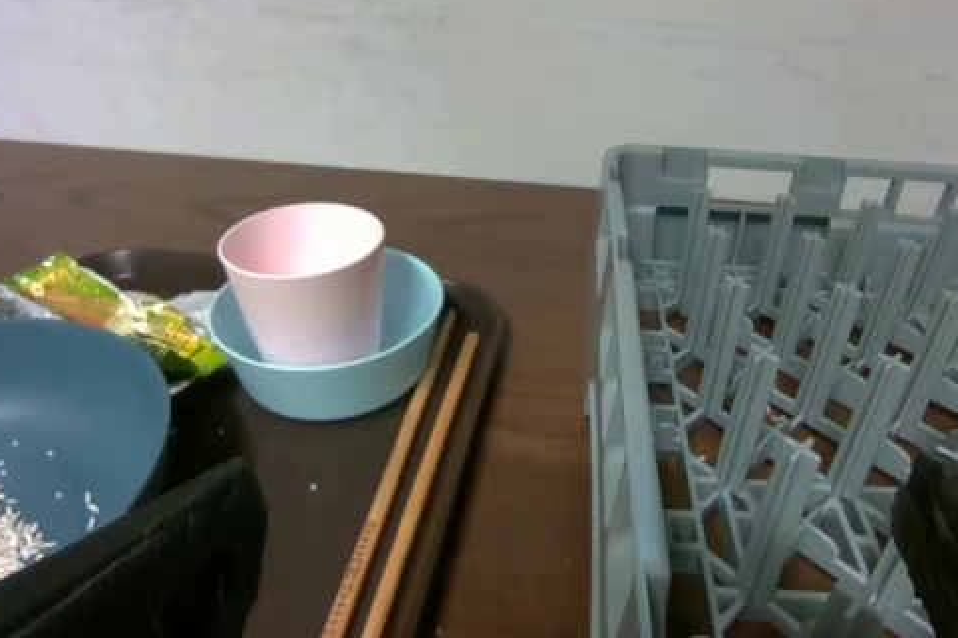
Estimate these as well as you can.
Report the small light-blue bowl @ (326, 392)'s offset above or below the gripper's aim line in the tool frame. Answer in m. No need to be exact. 0.11 metres down
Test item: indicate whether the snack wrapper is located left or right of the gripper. left
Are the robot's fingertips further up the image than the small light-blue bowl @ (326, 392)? no
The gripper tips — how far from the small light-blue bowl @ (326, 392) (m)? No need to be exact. about 0.25 metres
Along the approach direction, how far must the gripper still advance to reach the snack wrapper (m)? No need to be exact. about 0.23 metres
